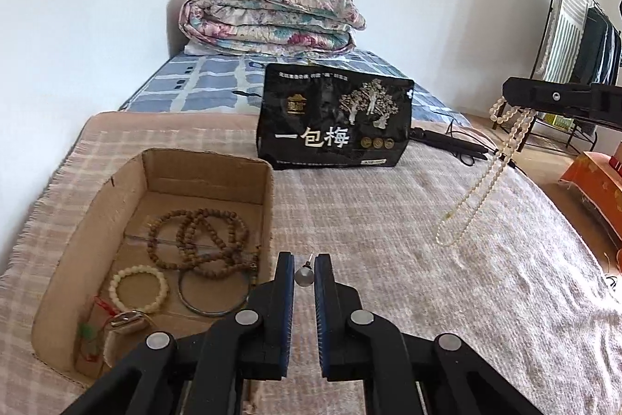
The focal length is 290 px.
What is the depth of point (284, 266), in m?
0.107
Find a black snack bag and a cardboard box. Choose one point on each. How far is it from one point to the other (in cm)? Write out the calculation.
Black snack bag: at (322, 114), depth ≈ 39.5 cm
Cardboard box: at (159, 182), depth ≈ 32.7 cm
Offset in the image plane ≈ 22.8 cm
Depth offset = 39.5 − 32.7 = 6.8 cm
Total distance = √(offset in the image plane² + depth offset²) = √(22.8² + 6.8²) = 23.8 cm
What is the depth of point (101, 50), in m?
0.444
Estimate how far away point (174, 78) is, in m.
0.771
